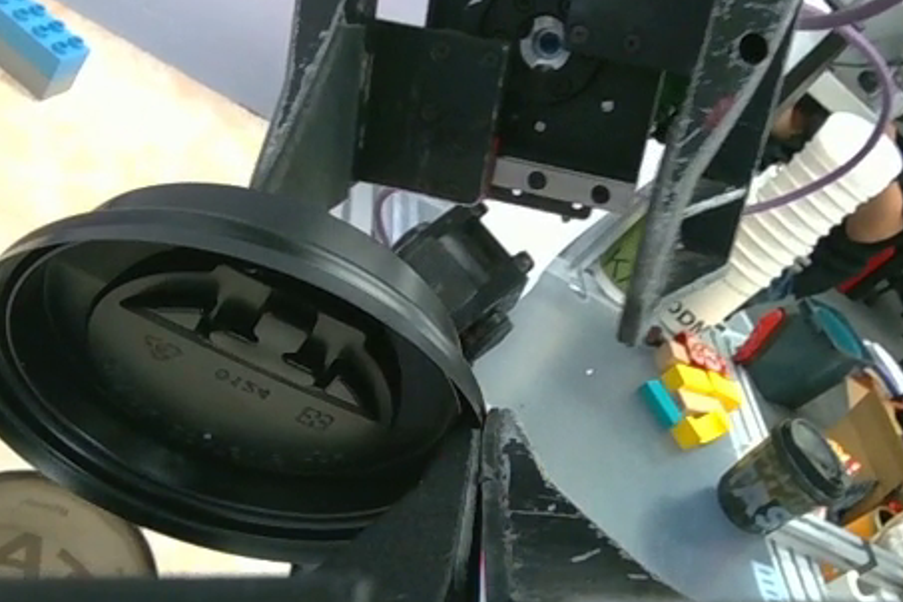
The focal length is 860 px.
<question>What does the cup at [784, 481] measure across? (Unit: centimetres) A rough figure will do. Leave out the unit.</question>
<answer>7</answer>
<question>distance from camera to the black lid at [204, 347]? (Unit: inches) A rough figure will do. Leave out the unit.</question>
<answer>6</answer>
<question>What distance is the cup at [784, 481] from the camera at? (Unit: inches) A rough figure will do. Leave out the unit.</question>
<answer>31</answer>
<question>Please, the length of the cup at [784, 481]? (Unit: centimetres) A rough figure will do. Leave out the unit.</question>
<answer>12</answer>
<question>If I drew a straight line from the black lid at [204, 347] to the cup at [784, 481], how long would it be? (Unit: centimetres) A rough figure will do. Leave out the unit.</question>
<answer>73</answer>
